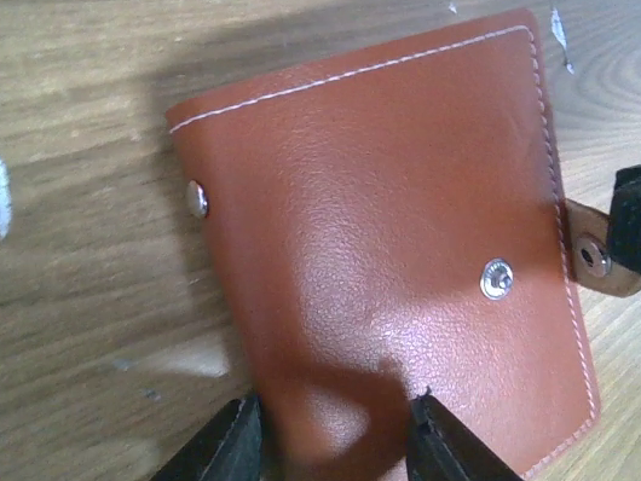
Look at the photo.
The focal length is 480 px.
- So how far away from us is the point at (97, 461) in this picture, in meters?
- 0.082 m
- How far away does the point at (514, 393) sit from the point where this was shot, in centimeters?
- 11.0 cm
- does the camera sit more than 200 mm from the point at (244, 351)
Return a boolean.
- false
